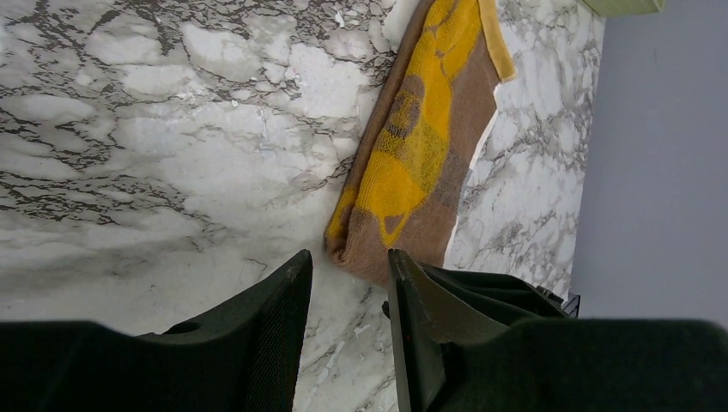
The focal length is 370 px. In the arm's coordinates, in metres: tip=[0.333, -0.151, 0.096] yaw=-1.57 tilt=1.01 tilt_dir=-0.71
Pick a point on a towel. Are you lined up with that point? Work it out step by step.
Towel: pixel (433, 113)
Going straight down, the gripper lands at: (241, 225)
Gap right in the image ≈ 0.155 m
Gap up in the image ≈ 0.068 m
Image right, in the arm's axes = (cos(yaw), sin(yaw)) = (cos(-1.57), sin(-1.57)) = (0.001, -1.000)
Image up, in the arm's axes = (-sin(yaw), cos(yaw)) = (1.000, 0.001)
Move = gap right × image right + gap up × image up = 0.155 × (0.001, -1.000) + 0.068 × (1.000, 0.001) = (0.068, -0.155) m
Goal = tip + move = (0.333, -0.151) + (0.068, -0.155) = (0.401, -0.306) m
Distance to move = √(0.068² + (-0.155)²) = 0.169 m
Lined up (within 0.02 m)? 0.169 ≥ 0.02, so no
